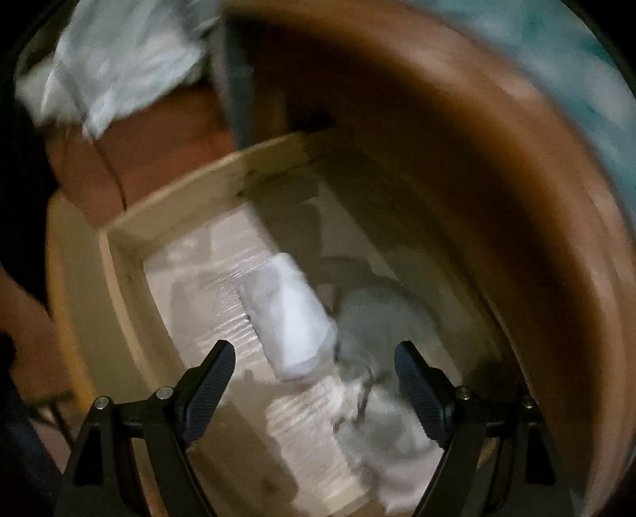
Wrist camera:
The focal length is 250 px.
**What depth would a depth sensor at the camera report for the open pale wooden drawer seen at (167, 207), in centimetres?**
Roughly 19.0 cm.

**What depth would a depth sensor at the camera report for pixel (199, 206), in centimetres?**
Roughly 21.8 cm.

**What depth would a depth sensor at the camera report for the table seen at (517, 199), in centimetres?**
Roughly 5.1 cm.

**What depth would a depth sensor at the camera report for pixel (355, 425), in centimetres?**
Roughly 19.4 cm.

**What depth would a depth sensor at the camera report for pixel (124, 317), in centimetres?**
Roughly 12.4 cm.

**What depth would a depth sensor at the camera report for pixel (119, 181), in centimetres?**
Roughly 51.6 cm.

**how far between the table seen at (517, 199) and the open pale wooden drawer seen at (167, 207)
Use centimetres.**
About 24.2 cm apart.

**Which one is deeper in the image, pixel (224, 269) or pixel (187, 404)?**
It would be pixel (224, 269).

